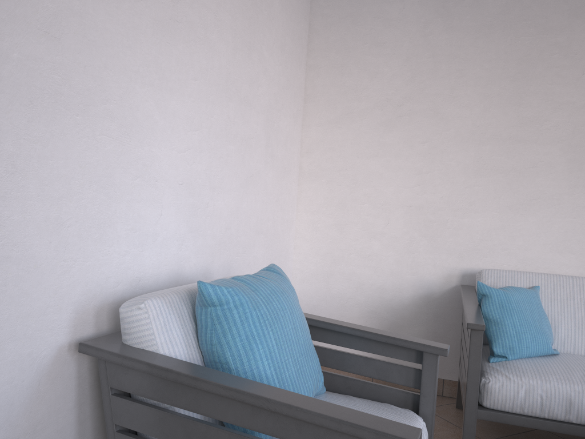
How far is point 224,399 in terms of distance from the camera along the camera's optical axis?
43.1 inches

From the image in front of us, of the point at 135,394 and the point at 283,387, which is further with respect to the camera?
the point at 283,387

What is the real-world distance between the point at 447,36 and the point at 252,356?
7.62ft

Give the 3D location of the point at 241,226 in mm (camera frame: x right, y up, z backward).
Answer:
(-228, -32, -2289)

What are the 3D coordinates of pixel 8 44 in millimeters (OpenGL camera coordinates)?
(-573, 354, -1024)

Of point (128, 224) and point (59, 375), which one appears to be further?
point (128, 224)

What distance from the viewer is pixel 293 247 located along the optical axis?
312cm

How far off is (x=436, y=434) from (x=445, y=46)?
2059mm

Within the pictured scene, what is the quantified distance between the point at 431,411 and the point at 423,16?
87.2 inches

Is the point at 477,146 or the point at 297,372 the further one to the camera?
the point at 477,146

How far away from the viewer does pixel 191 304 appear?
1.38 meters

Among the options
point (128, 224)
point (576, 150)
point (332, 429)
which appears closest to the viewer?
point (332, 429)

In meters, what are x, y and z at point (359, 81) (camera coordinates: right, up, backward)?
(0.40, 0.82, -3.01)

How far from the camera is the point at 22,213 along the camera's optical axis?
109 cm

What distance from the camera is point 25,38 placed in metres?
1.06

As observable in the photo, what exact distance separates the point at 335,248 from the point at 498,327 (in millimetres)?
1080

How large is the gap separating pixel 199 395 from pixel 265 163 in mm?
1567

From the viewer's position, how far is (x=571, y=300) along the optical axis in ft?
8.12

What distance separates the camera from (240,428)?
1.26 m

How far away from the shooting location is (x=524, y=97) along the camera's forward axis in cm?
276

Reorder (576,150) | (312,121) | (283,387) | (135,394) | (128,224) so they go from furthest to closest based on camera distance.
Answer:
(312,121), (576,150), (128,224), (283,387), (135,394)

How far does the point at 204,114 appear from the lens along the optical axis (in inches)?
73.2

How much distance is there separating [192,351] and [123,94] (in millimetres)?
719
